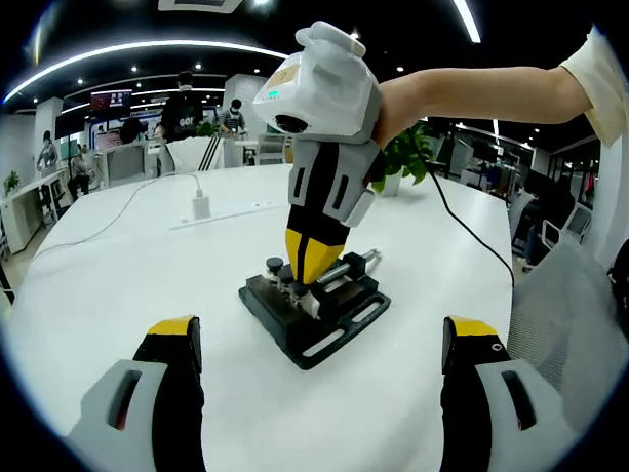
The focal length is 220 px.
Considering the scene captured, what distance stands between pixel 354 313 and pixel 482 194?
1.617 meters

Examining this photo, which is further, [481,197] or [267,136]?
[267,136]

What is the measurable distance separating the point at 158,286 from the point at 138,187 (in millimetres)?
706

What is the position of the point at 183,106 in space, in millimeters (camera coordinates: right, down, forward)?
(-1402, -1353, 1678)

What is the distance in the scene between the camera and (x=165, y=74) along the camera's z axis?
10.040 ft

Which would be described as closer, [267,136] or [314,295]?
[314,295]

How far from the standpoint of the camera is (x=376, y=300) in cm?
27.0

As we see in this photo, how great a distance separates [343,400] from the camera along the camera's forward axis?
0.148 m

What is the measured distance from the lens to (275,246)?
376 millimetres

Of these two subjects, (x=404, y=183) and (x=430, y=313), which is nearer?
(x=430, y=313)

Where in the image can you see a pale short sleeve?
[607,71]

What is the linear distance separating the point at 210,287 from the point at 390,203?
60.1 cm

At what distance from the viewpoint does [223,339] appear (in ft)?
0.639

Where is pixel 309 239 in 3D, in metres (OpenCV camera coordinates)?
(-0.004, 0.003, 0.175)

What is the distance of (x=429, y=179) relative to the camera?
4.536 feet

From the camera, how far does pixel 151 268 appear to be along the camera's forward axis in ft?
0.887

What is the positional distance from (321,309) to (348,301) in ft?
0.141

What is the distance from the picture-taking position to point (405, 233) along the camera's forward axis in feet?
1.578
